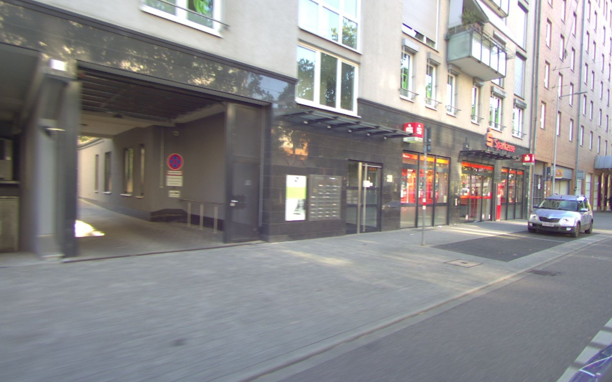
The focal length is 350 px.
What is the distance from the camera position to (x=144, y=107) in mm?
10542

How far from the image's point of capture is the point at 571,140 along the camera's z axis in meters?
28.4

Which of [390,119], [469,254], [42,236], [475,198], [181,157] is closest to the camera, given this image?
[42,236]

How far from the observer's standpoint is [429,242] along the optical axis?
10100 millimetres

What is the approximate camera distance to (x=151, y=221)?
42.3 ft

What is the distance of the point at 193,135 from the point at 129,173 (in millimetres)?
4874

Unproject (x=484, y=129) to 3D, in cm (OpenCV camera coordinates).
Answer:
(888, -293, 1760)

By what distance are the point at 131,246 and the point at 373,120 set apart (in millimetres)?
6905

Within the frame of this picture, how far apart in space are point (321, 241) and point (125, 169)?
11463 millimetres

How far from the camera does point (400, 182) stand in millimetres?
13096

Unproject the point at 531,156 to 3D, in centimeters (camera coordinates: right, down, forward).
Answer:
(1371, -199, 2145)

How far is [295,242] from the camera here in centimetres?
915

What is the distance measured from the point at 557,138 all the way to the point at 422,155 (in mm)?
18111

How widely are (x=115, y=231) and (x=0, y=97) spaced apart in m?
4.98

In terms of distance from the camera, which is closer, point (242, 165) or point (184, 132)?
point (242, 165)

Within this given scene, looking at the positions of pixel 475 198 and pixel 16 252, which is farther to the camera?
pixel 475 198

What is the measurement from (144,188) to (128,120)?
2563 mm

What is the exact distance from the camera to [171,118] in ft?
38.7

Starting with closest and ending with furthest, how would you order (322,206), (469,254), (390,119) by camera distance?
(469,254)
(322,206)
(390,119)

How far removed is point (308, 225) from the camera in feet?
33.3

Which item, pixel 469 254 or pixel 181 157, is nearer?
pixel 469 254

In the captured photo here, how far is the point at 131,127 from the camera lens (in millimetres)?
15223

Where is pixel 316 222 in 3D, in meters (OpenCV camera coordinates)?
(0.30, 0.91, 10.33)
